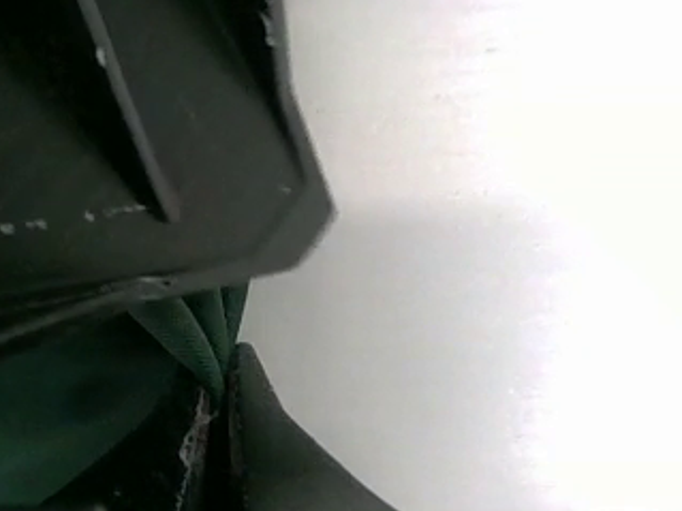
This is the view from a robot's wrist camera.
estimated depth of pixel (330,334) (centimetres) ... 15.5
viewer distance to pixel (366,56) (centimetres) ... 14.9
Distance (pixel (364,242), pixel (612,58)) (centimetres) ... 5.0
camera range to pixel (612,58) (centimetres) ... 14.3
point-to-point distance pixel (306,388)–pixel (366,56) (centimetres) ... 6.1
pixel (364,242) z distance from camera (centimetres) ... 15.2
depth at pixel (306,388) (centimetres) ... 15.6
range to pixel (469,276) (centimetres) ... 15.0
